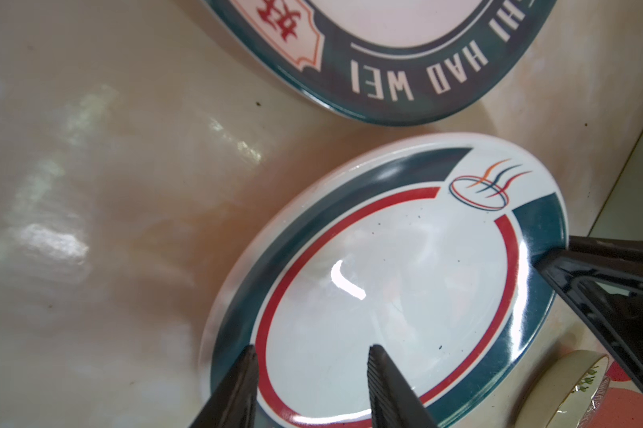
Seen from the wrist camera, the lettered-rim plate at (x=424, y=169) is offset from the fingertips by 1.7 inches to the right.
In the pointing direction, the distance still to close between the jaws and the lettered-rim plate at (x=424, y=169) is 1.2 inches.
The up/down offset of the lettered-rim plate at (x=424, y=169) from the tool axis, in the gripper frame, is 2.2 inches up.
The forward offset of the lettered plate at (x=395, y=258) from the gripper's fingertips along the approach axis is 1.5 inches.
